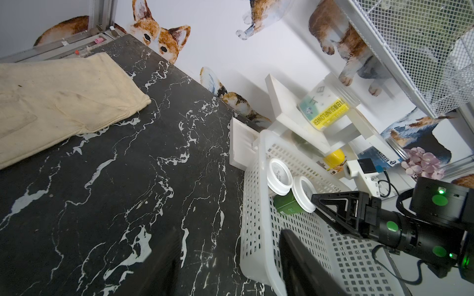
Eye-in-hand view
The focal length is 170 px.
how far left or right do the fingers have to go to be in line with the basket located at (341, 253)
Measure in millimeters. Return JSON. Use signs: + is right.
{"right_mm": 265}
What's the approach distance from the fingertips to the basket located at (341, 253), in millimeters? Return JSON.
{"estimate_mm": 183}
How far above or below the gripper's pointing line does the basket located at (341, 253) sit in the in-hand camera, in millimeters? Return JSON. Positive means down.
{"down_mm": 312}
